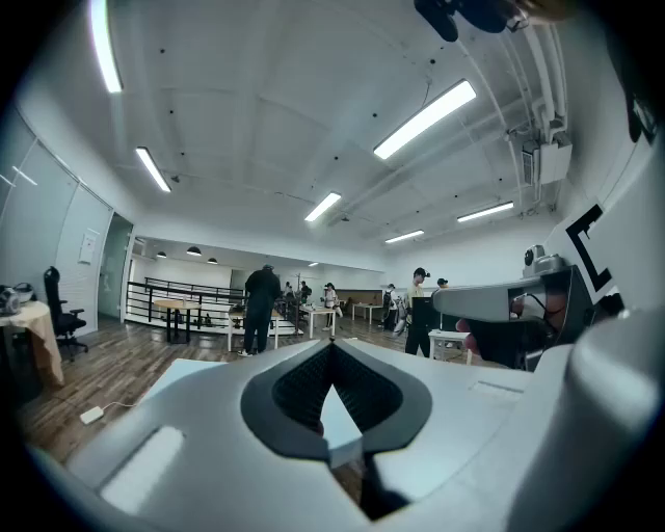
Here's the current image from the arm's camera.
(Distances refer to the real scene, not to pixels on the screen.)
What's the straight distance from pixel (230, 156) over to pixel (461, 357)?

Roughly 5951 mm.

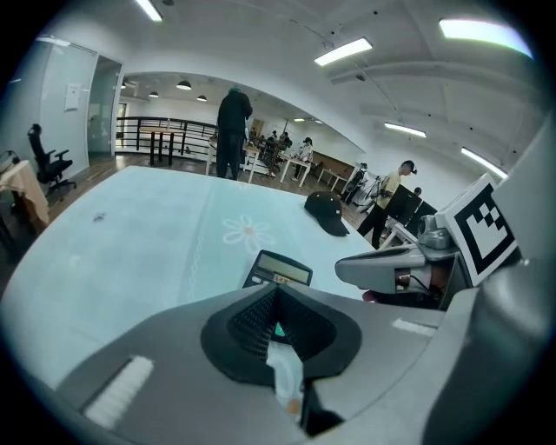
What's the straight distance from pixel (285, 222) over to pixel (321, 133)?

Roughly 7203 mm.

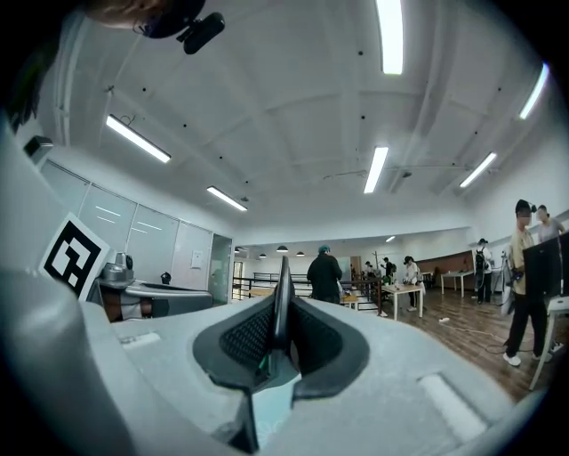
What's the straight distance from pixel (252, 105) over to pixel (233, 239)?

Roughly 3923 mm.

